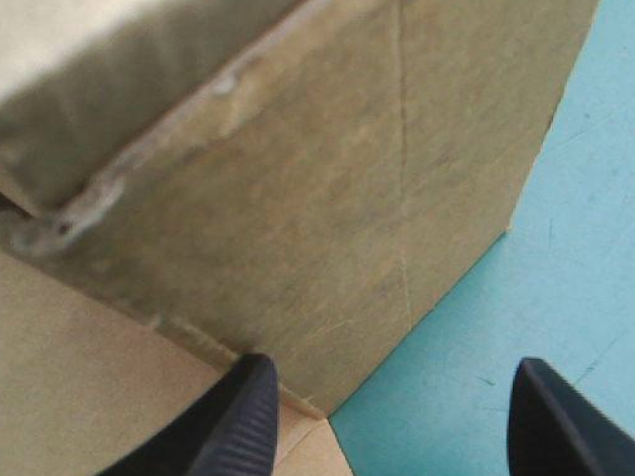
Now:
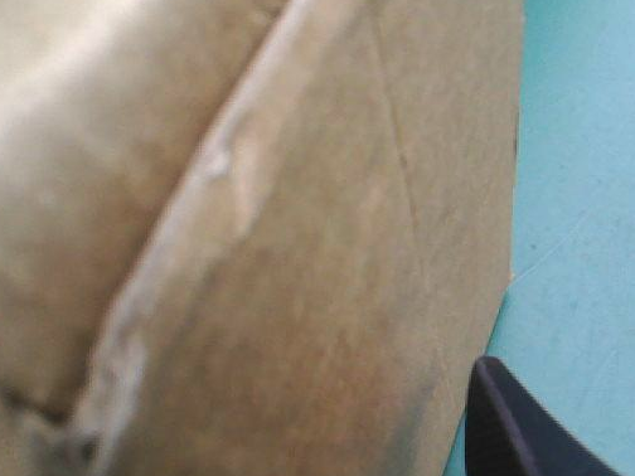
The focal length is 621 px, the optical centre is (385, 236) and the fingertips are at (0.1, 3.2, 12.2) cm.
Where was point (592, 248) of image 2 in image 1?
out of view
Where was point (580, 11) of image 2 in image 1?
out of view
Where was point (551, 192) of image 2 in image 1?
[610, 70]
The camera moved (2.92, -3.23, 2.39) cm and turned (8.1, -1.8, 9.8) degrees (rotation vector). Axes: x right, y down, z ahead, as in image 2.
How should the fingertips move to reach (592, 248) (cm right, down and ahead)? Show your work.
Match in image 1: out of view, so can't triangulate
Depth by eye ≈ 24.2 cm
Right of the camera = (x - centre x) · depth / focal length = (592 - 385) · 24.2 / 621 = 8.1 cm
Down from the camera = (y - centre y) · depth / focal length = (248 - 236) · 24.2 / 621 = 0.5 cm
From the fingertips = (right, down, depth) - fingertips = (8.1, 0.5, 24.2) - (0.1, 3.2, 12.2) = (8.0, -2.7, 12.0) cm
Between the fingers? no
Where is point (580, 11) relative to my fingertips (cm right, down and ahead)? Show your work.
Match in image 1: out of view, so can't triangulate
Depth by eye ≈ 30.1 cm
Right of the camera ≈ 9.3 cm
Down from the camera ≈ -10.8 cm
From the fingertips = (right, down, depth) - fingertips = (9.3, -10.8, 30.1) - (0.1, 3.2, 12.2) = (9.2, -14.0, 17.9) cm
Between the fingers? no
